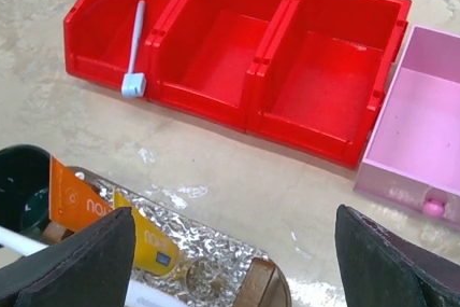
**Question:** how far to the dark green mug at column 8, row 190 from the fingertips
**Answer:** 34.3cm

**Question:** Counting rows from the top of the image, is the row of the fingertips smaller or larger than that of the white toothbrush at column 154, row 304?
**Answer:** Smaller

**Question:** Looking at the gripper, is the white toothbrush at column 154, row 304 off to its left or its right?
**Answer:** Left

